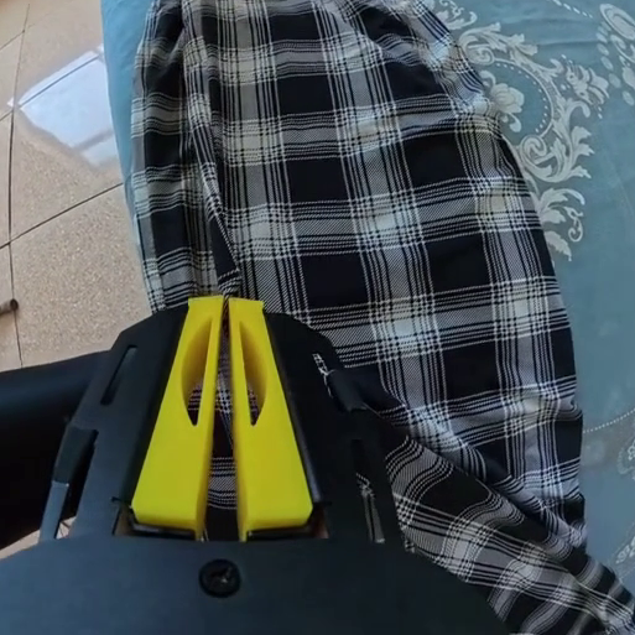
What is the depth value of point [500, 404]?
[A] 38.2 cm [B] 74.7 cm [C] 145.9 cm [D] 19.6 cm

[D] 19.6 cm

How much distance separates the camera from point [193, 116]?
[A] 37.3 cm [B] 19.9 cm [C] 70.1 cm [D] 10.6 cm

[B] 19.9 cm

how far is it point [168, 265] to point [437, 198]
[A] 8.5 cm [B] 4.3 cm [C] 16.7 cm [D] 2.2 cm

[C] 16.7 cm

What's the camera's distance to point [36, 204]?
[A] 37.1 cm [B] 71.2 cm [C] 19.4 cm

[B] 71.2 cm

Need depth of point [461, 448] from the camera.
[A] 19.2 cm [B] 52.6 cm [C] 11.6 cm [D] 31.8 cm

[A] 19.2 cm

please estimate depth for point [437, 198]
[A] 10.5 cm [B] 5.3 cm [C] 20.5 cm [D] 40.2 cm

[C] 20.5 cm

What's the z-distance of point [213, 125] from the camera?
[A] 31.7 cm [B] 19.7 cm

[B] 19.7 cm

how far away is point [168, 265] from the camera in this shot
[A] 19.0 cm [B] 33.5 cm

[A] 19.0 cm

